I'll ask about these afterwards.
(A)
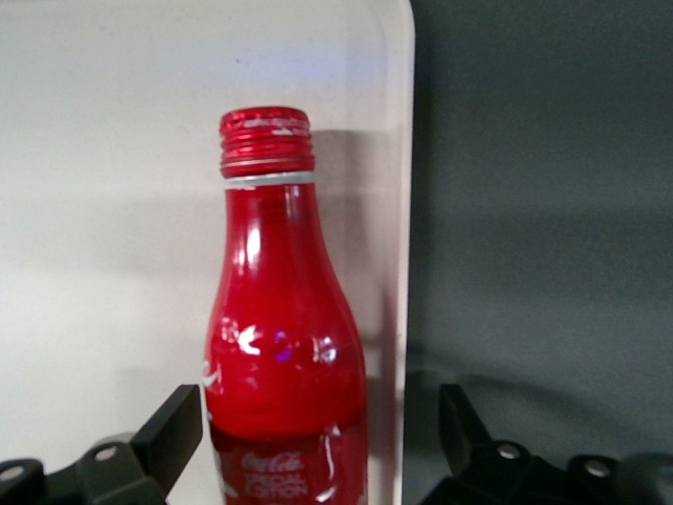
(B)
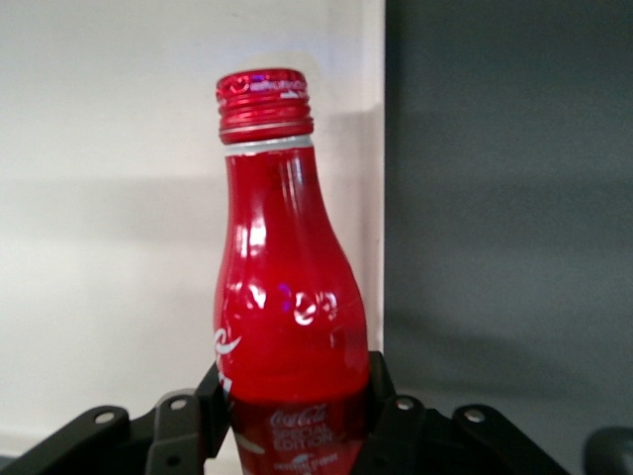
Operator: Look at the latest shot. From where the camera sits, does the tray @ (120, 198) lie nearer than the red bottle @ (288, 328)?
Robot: No.
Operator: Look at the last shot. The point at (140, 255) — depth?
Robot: The camera is separated from the point at (140, 255) by 204 millimeters.
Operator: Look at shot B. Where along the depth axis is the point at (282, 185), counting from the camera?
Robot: The picture puts the point at (282, 185) at a depth of 113 millimeters.
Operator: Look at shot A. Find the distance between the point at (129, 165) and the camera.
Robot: The point at (129, 165) sits 171 millimeters from the camera.
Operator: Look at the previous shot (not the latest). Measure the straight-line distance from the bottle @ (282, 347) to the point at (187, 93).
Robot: The bottle @ (282, 347) and the point at (187, 93) sit about 112 millimeters from each other.
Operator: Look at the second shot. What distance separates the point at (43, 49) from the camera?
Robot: The distance between the lens and the point at (43, 49) is 189 millimeters.
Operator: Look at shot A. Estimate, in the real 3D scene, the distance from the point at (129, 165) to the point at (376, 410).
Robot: The estimated distance from the point at (376, 410) to the point at (129, 165) is 147 millimeters.
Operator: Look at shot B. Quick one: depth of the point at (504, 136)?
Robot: Judging by eye, the point at (504, 136) is 164 millimeters from the camera.
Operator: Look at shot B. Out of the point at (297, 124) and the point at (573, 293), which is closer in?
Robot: Between the point at (297, 124) and the point at (573, 293), the lens is nearest to the point at (297, 124).
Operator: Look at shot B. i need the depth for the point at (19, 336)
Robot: The point at (19, 336) sits 229 millimeters from the camera.
